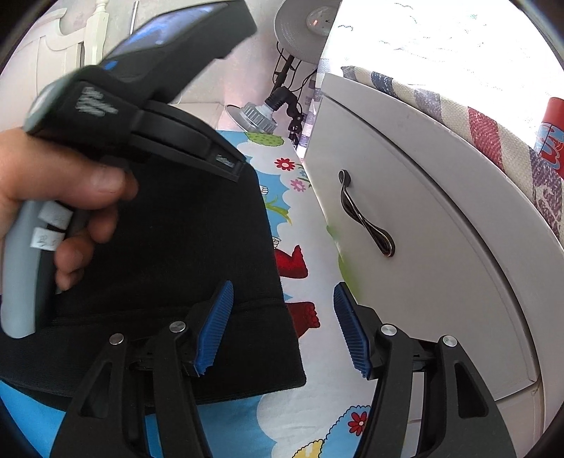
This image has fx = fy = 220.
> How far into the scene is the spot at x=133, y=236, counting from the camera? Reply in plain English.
From the lens, the spot at x=133, y=236 is about 0.123m away.
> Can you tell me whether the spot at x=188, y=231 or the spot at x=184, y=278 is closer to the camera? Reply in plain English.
Comparing how far the spot at x=188, y=231 and the spot at x=184, y=278 are from the camera, the nearer is the spot at x=184, y=278.
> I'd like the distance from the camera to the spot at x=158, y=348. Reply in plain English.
The distance between the lens and the spot at x=158, y=348 is 0.059m.
